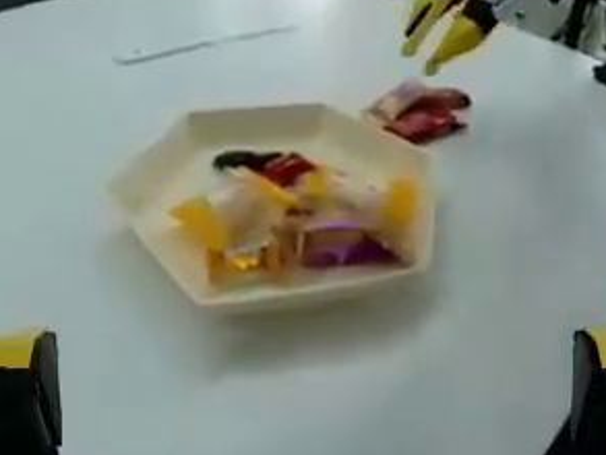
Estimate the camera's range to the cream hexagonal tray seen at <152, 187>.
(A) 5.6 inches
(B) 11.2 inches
(B) 11.2 inches
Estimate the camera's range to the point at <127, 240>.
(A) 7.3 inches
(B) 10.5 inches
(B) 10.5 inches
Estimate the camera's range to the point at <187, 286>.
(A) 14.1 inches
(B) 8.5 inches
(B) 8.5 inches
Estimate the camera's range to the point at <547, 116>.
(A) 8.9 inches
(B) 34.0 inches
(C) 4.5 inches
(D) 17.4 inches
(D) 17.4 inches
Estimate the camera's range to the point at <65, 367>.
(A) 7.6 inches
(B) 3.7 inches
(A) 7.6 inches
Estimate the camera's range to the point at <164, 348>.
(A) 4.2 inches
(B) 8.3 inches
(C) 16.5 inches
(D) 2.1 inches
(B) 8.3 inches
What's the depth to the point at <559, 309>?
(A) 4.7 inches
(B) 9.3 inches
(B) 9.3 inches
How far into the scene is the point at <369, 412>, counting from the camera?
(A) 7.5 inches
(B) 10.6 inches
(A) 7.5 inches
